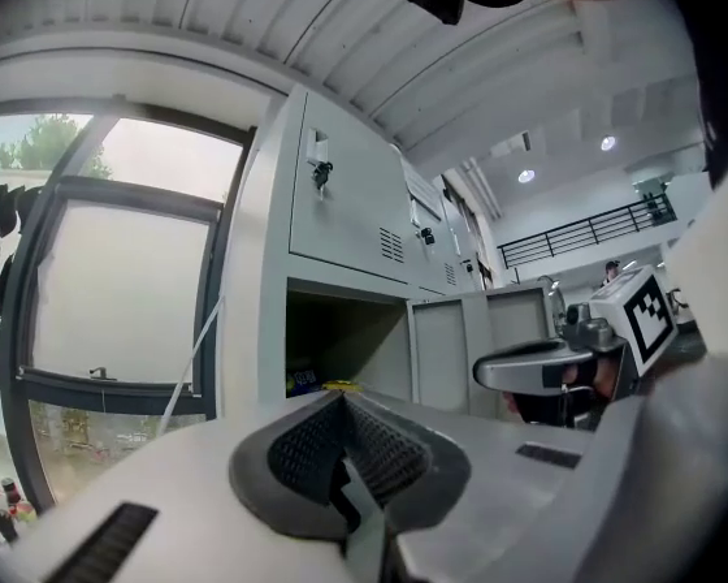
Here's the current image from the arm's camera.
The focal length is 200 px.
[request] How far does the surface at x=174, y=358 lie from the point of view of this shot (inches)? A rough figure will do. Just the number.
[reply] 22
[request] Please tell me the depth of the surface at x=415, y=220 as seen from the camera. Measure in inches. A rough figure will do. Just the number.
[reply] 19
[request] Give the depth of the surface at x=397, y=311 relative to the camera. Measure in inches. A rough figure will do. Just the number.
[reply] 16
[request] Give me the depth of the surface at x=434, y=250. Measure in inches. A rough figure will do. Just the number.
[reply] 21
